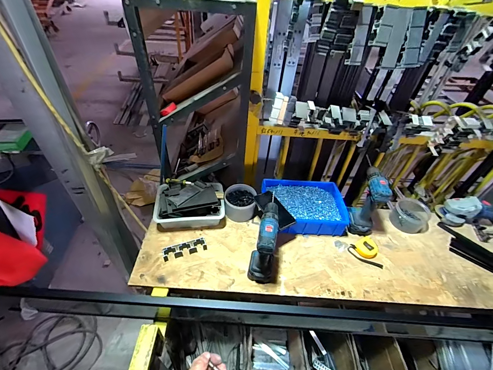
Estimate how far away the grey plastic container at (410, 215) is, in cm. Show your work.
Edges: (389, 216), (431, 216)
True size ≈ 16.1 cm
Apparent size = 431 - 389 = 42 px
Focal length ≈ 250 px
Depth = focal length · true size / apparent size = 250 · 16.1 / 42 = 95.8 cm
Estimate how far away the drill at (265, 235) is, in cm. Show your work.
Edges: (272, 196), (262, 283)
True size ≈ 26.0 cm
Apparent size = √((272 - 262)² + (283 - 196)²) = 88 px
Depth = focal length · true size / apparent size = 250 · 26.0 / 88 = 73.9 cm
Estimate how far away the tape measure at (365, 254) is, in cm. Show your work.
Edges: (355, 242), (383, 268)
True size ≈ 12.9 cm
Apparent size = √((383 - 355)² + (268 - 242)²) = 38 px
Depth = focal length · true size / apparent size = 250 · 12.9 / 38 = 84.9 cm
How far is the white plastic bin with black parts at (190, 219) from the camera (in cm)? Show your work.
Edges: (153, 209), (224, 207)
True size ≈ 25.8 cm
Apparent size = √((224 - 153)² + (209 - 207)²) = 71 px
Depth = focal length · true size / apparent size = 250 · 25.8 / 71 = 90.8 cm
